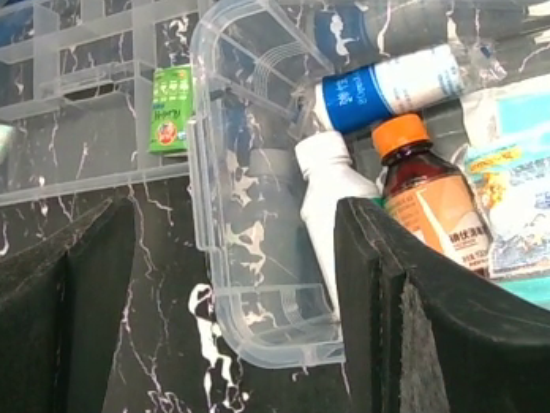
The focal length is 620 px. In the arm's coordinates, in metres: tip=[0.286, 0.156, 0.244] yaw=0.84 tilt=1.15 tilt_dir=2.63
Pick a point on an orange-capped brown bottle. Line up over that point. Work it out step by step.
Orange-capped brown bottle: at (429, 200)
Going straight down, the gripper lands at: (425, 247)
Offset right in the image: about 0.012 m
Offset up in the image: about 0.021 m
Image right, in the arm's axes = (cos(yaw), sin(yaw)) = (cos(0.84), sin(0.84)) = (0.667, 0.745)
Image up, in the arm's axes = (-sin(yaw), cos(yaw)) = (-0.745, 0.667)
Move = offset right * image right + offset up * image up = 0.012 * (0.667, 0.745) + 0.021 * (-0.745, 0.667) = (-0.008, 0.023) m
Goal = tip + move = (0.286, 0.156) + (-0.008, 0.023) = (0.278, 0.179) m
Distance to move = sqrt((-0.008)^2 + 0.023^2) = 0.024 m
Lined up before moving (within 0.02 m)? 0.024 >= 0.02, so no
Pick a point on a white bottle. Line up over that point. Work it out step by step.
White bottle: at (323, 157)
Going straight down, the gripper lands at: (425, 247)
Offset right in the image: about -0.047 m
Offset up in the image: about 0.049 m
Image right, in the arm's axes = (cos(yaw), sin(yaw)) = (cos(0.84), sin(0.84)) = (0.667, 0.745)
Image up, in the arm's axes = (-sin(yaw), cos(yaw)) = (-0.745, 0.667)
Move = offset right * image right + offset up * image up = -0.047 * (0.667, 0.745) + 0.049 * (-0.745, 0.667) = (-0.068, -0.002) m
Goal = tip + move = (0.286, 0.156) + (-0.068, -0.002) = (0.218, 0.154) m
Distance to move = sqrt((-0.068)^2 + (-0.002)^2) = 0.068 m
Lined up before moving (within 0.02 m)? 0.068 >= 0.02, so no
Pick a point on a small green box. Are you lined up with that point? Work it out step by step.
Small green box: at (173, 81)
Going straight down, the gripper lands at: (425, 247)
Offset right in the image: about -0.153 m
Offset up in the image: about 0.112 m
Image right, in the arm's axes = (cos(yaw), sin(yaw)) = (cos(0.84), sin(0.84)) = (0.667, 0.745)
Image up, in the arm's axes = (-sin(yaw), cos(yaw)) = (-0.745, 0.667)
Move = offset right * image right + offset up * image up = -0.153 * (0.667, 0.745) + 0.112 * (-0.745, 0.667) = (-0.185, -0.039) m
Goal = tip + move = (0.286, 0.156) + (-0.185, -0.039) = (0.101, 0.117) m
Distance to move = sqrt((-0.185)^2 + (-0.039)^2) = 0.189 m
Lined up (within 0.02 m)? 0.189 >= 0.02, so no
